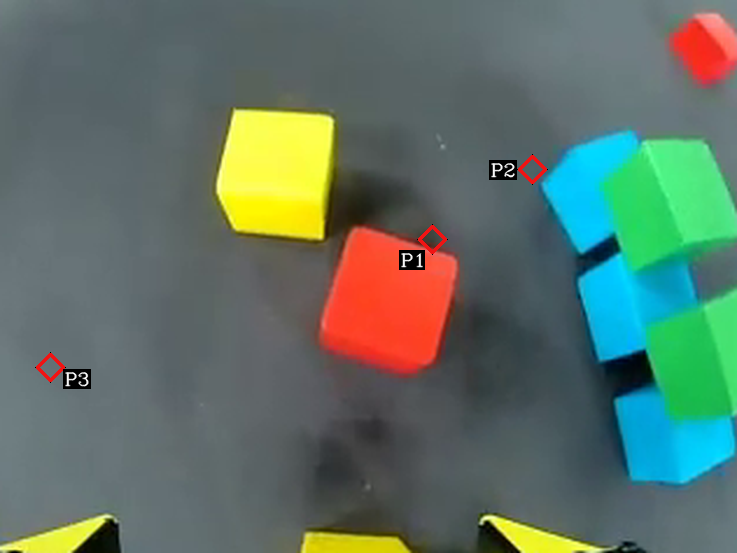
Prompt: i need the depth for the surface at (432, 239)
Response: About 6.5 inches from the camera.

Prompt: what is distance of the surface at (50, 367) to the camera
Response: Approximately 5.5 inches.

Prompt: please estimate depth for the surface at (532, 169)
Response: Looks like 7.1 inches.

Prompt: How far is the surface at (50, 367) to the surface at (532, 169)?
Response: approx 7.4 inches

